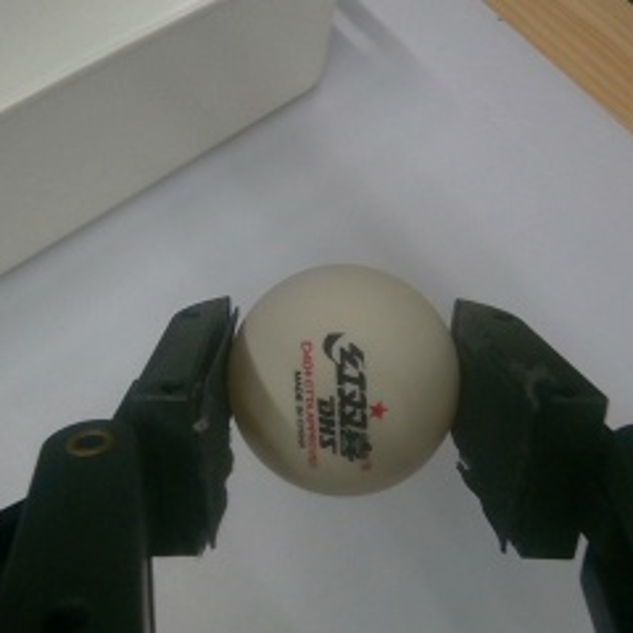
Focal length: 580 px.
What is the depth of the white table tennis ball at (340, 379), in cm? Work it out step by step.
Actual size ≈ 3.7 cm
Edges: (230, 379), (457, 379)
Apparent size = 457 − 230 = 227 px
Depth = focal length × actual size ÷ apparent size = 580 × 3.7 ÷ 227 = 9.5 cm
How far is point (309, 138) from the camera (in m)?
0.300
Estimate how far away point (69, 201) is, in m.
0.252
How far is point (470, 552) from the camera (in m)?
0.234
